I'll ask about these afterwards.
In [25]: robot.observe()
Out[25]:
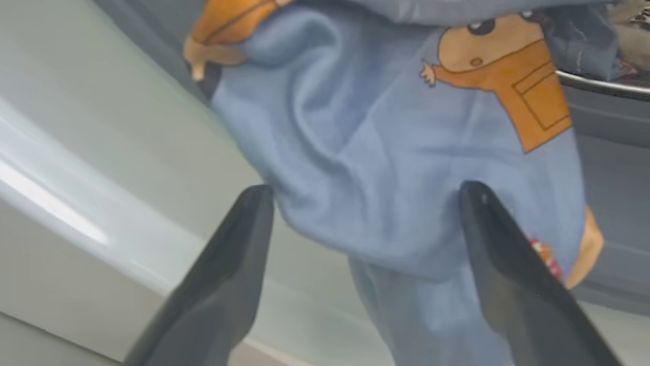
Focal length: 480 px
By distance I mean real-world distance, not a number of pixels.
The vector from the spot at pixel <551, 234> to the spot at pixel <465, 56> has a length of 5 cm.
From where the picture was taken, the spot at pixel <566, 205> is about 11 cm away.
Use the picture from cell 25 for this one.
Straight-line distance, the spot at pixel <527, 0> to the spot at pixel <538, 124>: 3 cm.
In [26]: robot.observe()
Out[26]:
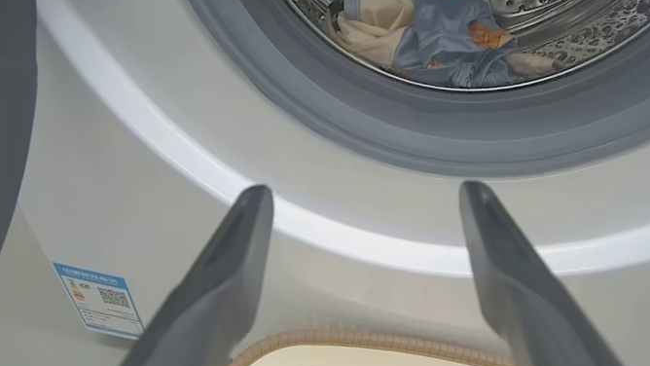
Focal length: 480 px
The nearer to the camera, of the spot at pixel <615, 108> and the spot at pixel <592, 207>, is the spot at pixel <615, 108>.
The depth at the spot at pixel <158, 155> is 30 cm.
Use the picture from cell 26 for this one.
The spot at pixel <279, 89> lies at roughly 28 cm from the camera.
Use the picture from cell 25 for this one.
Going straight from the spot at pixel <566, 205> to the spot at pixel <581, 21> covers 6 cm.
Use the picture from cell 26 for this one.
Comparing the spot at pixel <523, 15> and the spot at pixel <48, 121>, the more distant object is the spot at pixel <523, 15>.
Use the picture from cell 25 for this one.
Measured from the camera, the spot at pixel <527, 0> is 11 cm away.
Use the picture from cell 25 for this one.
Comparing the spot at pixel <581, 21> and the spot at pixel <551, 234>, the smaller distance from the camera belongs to the spot at pixel <551, 234>.
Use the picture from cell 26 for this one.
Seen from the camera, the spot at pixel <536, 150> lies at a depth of 27 cm.
